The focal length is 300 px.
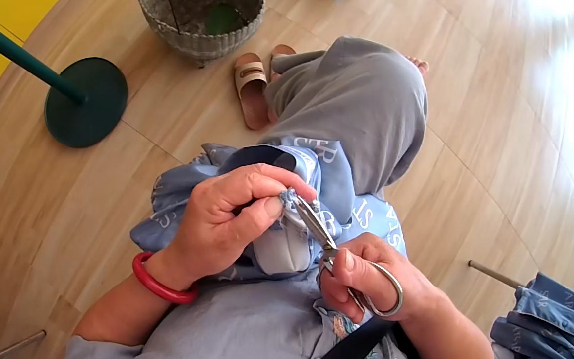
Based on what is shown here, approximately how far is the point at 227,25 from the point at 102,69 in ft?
1.417

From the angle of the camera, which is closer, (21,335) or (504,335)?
(504,335)

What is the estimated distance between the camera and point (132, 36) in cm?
84.5

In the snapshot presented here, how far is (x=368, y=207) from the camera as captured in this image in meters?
0.352

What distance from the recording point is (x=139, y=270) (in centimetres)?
24.7

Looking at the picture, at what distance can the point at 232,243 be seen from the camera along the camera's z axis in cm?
21.7

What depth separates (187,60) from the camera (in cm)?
85.4

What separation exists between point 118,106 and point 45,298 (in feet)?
2.268

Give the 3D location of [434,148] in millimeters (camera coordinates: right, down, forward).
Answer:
(524, -114, 978)

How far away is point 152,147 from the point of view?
2.744 feet

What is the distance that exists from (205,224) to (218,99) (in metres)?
0.732

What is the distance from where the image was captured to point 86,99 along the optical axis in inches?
30.16

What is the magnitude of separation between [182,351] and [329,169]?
217mm

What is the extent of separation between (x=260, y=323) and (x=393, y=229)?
0.794 feet

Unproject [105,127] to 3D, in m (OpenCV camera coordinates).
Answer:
(-0.537, -0.170, 0.791)

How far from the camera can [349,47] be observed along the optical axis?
0.376 m

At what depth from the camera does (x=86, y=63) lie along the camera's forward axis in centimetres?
78.4

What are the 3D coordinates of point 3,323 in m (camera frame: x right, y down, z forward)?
(-1.031, 0.526, 0.654)

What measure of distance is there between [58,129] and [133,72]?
303mm
